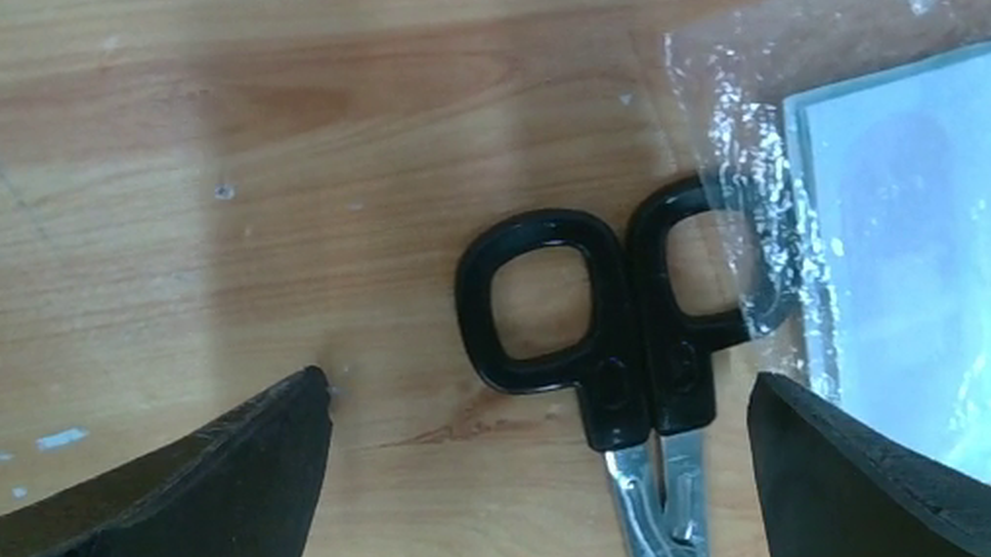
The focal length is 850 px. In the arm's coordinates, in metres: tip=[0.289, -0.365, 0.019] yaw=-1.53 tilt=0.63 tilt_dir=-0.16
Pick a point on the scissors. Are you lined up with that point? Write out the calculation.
Scissors: pixel (634, 368)
Going straight down, the gripper lands at: (530, 381)
Offset right in the picture ≈ 0.019 m
Offset up in the picture ≈ 0.002 m
Picture right, in the arm's axes = (cos(yaw), sin(yaw)) = (cos(-1.53), sin(-1.53)) = (0.041, -0.999)
Picture up, in the arm's axes = (-sin(yaw), cos(yaw)) = (0.999, 0.041)
Move = offset right × picture right + offset up × picture up = 0.019 × (0.041, -0.999) + 0.002 × (0.999, 0.041) = (0.003, -0.019) m
Target = tip + move = (0.289, -0.365) + (0.003, -0.019) = (0.292, -0.384) m
Distance to move = √(0.003² + (-0.019)²) = 0.019 m
Lined up (within 0.02 m)? 0.019 < 0.02, so yes
